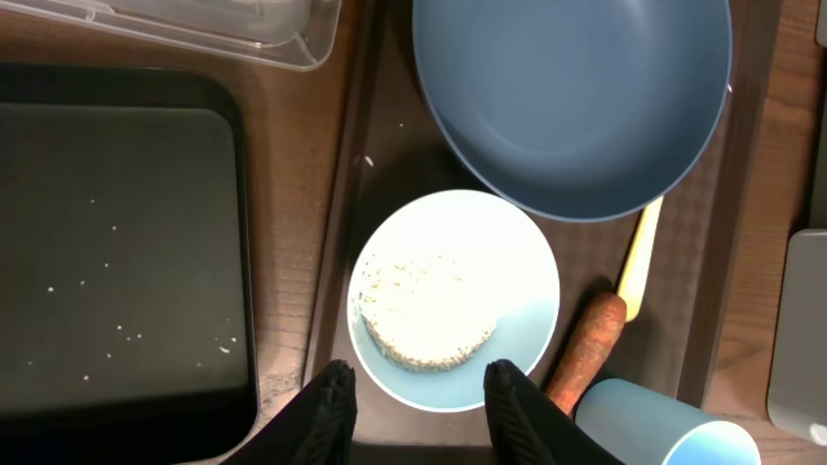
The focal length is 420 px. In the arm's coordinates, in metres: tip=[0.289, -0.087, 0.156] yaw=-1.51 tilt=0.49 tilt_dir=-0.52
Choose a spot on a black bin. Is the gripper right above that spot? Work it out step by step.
Black bin: pixel (118, 260)
Where the gripper would land: (339, 276)
Offset right in the picture: about -0.116 m
Offset up in the picture: about 0.011 m
Picture right, in the arm's axes = (cos(yaw), sin(yaw)) = (cos(-1.51), sin(-1.51)) = (0.061, -0.998)
Picture up, in the arm's axes = (-sin(yaw), cos(yaw)) = (0.998, 0.061)
Move = offset right * picture right + offset up * picture up = -0.116 * (0.061, -0.998) + 0.011 * (0.998, 0.061) = (0.004, 0.116) m
Goal = tip + move = (0.289, -0.087) + (0.004, 0.116) = (0.293, 0.029) m
Distance to move = sqrt(0.004^2 + 0.116^2) = 0.116 m
Lined up (within 0.02 m)? 0.116 >= 0.02, so no
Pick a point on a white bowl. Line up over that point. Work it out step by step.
White bowl: pixel (527, 300)
Where the gripper would land: (339, 276)
Offset right in the picture: about 0.109 m
Offset up in the picture: about -0.014 m
Picture right, in the arm's axes = (cos(yaw), sin(yaw)) = (cos(-1.51), sin(-1.51)) = (0.061, -0.998)
Picture up, in the arm's axes = (-sin(yaw), cos(yaw)) = (0.998, 0.061)
Move = offset right * picture right + offset up * picture up = 0.109 * (0.061, -0.998) + (-0.014) * (0.998, 0.061) = (-0.007, -0.110) m
Goal = tip + move = (0.289, -0.087) + (-0.007, -0.110) = (0.282, -0.197) m
Distance to move = sqrt((-0.007)^2 + (-0.110)^2) = 0.110 m
Lined up before moving (within 0.02 m)? 0.110 >= 0.02, so no
